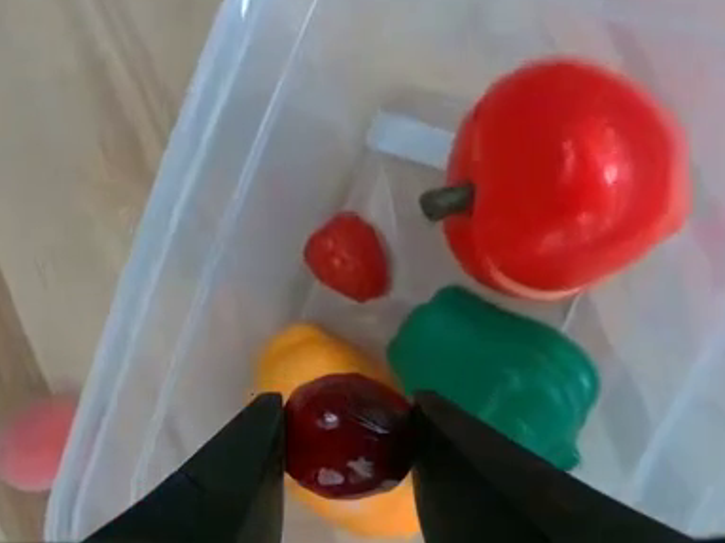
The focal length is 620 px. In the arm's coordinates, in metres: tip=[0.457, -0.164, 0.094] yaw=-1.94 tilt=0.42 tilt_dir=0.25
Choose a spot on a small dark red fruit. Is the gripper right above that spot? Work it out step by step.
Small dark red fruit: at (345, 437)
Where the gripper would land: (355, 418)
Gap right in the picture ≈ 0.000 m
Gap up in the picture ≈ 0.000 m
Picture right, in the arm's axes = (cos(yaw), sin(yaw)) = (cos(-1.94), sin(-1.94)) = (-0.361, -0.933)
Picture up, in the arm's axes = (-sin(yaw), cos(yaw)) = (0.933, -0.361)
Move = gap right × picture right + gap up × picture up = 0.000 × (-0.361, -0.933) + 0.000 × (0.933, -0.361) = (0.000, 0.000) m
Target = tip + move = (0.457, -0.164) + (0.000, 0.000) = (0.457, -0.164) m
Length of the move = √(0.000² + 0.000²) = 0.000 m
Lined up (within 0.02 m)? 0.000 < 0.02, so yes
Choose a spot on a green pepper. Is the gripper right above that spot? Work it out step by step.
Green pepper: at (495, 366)
Where the gripper would land: (355, 418)
Gap right in the picture ≈ 0.026 m
Gap up in the picture ≈ 0.005 m
Picture right, in the arm's axes = (cos(yaw), sin(yaw)) = (cos(-1.94), sin(-1.94)) = (-0.361, -0.933)
Picture up, in the arm's axes = (-sin(yaw), cos(yaw)) = (0.933, -0.361)
Move = gap right × picture right + gap up × picture up = 0.026 × (-0.361, -0.933) + 0.005 × (0.933, -0.361) = (-0.005, -0.026) m
Target = tip + move = (0.457, -0.164) + (-0.005, -0.026) = (0.452, -0.190) m
Length of the move = √((-0.005)² + (-0.026)²) = 0.026 m
Lined up (within 0.02 m)? 0.026 ≥ 0.02, so no
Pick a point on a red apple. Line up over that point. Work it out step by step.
Red apple: at (565, 176)
Where the gripper would land: (355, 418)
Gap right in the picture ≈ 0.039 m
Gap up in the picture ≈ 0.048 m
Picture right, in the arm's axes = (cos(yaw), sin(yaw)) = (cos(-1.94), sin(-1.94)) = (-0.361, -0.933)
Picture up, in the arm's axes = (-sin(yaw), cos(yaw)) = (0.933, -0.361)
Move = gap right × picture right + gap up × picture up = 0.039 × (-0.361, -0.933) + 0.048 × (0.933, -0.361) = (0.031, -0.054) m
Target = tip + move = (0.457, -0.164) + (0.031, -0.054) = (0.488, -0.218) m
Length of the move = √(0.031² + (-0.054)²) = 0.062 m
Lined up before the move (within 0.02 m)? 0.062 ≥ 0.02, so no
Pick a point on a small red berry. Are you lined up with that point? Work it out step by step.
Small red berry: at (345, 256)
Where the gripper would land: (355, 418)
Gap right in the picture ≈ -0.016 m
Gap up in the picture ≈ 0.035 m
Picture right, in the arm's axes = (cos(yaw), sin(yaw)) = (cos(-1.94), sin(-1.94)) = (-0.361, -0.933)
Picture up, in the arm's axes = (-sin(yaw), cos(yaw)) = (0.933, -0.361)
Move = gap right × picture right + gap up × picture up = -0.016 × (-0.361, -0.933) + 0.035 × (0.933, -0.361) = (0.038, 0.002) m
Target = tip + move = (0.457, -0.164) + (0.038, 0.002) = (0.495, -0.162) m
Length of the move = √(0.038² + 0.002²) = 0.038 m
Lined up (within 0.02 m)? 0.038 ≥ 0.02, so no
